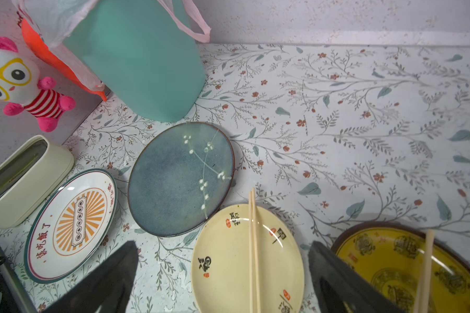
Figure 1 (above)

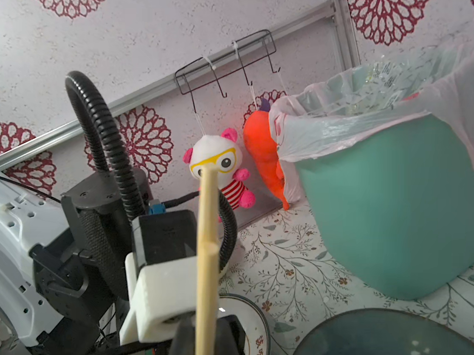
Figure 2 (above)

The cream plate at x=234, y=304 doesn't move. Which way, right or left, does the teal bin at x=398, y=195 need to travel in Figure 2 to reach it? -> Left
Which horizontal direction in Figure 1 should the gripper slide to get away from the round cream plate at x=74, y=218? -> Right
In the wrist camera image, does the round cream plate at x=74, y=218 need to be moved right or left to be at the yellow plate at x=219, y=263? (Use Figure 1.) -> Right
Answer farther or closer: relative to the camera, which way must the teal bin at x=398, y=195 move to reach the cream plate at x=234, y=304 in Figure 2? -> Farther
